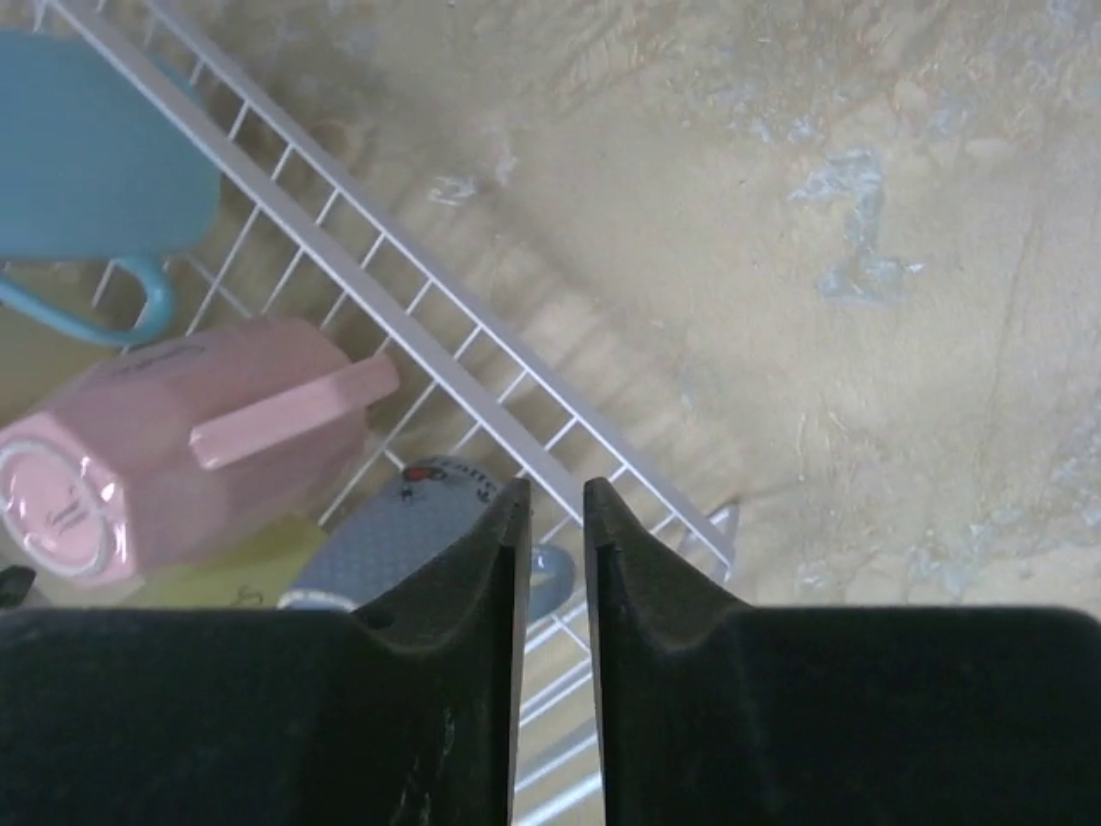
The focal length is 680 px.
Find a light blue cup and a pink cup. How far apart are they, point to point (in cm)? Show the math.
Light blue cup: at (100, 179), depth ≈ 23.4 cm
Pink cup: at (184, 443), depth ≈ 22.4 cm
Difference in the image plane ≈ 9.9 cm
Depth difference = 23.4 − 22.4 = 1.0 cm
Straight-line distance = √(difference in the image plane² + depth difference²) = √(9.9² + 1.0²) = 10.0 cm
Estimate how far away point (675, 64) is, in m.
0.255
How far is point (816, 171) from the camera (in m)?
0.251
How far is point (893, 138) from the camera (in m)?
0.239
